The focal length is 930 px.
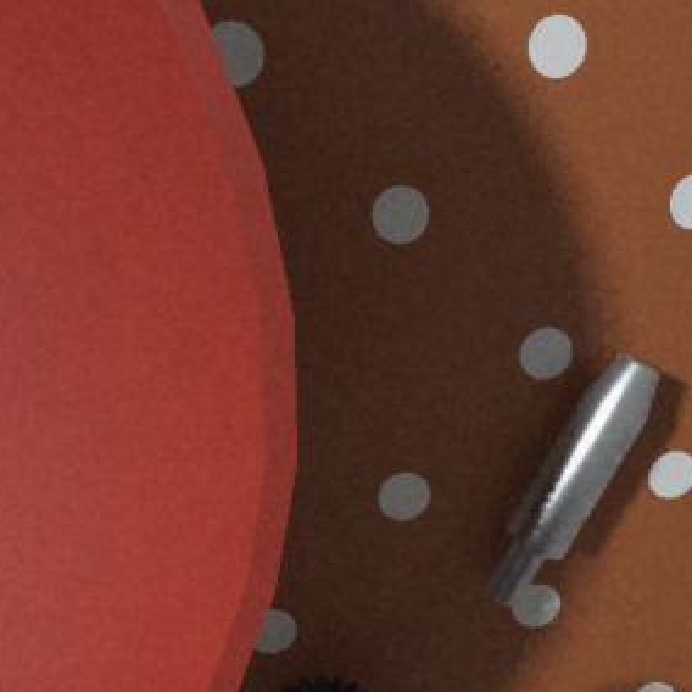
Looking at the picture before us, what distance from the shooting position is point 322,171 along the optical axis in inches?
5.04

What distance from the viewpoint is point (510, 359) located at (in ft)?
0.455

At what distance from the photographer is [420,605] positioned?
0.490 feet

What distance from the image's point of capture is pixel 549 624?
0.503ft

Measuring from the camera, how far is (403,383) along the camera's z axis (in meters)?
0.138

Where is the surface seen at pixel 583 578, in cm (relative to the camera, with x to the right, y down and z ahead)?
(3.9, 3.8, 15.1)

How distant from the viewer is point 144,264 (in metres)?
0.107

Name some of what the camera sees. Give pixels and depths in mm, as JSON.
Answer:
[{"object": "plug", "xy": [576, 473], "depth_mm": 135}]

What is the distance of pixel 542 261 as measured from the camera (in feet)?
0.443

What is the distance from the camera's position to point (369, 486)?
0.142 meters
